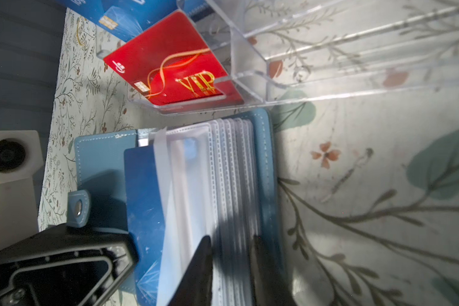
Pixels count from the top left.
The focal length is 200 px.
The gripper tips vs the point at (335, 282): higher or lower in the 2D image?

The gripper tips are higher in the 2D image.

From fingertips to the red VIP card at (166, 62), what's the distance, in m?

It measures 0.094 m.

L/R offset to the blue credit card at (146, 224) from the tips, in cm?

Something like 4.8 cm to the left.

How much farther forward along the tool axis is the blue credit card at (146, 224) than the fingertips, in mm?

That'd be 19 mm.

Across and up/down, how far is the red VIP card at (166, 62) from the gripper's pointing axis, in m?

Move 0.035 m to the left and 0.069 m up.

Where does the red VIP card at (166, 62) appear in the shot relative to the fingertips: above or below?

In the shot, the red VIP card at (166, 62) is above the fingertips.

